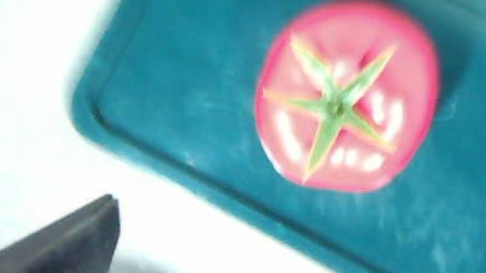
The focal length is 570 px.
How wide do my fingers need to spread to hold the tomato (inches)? About 2.8 inches.
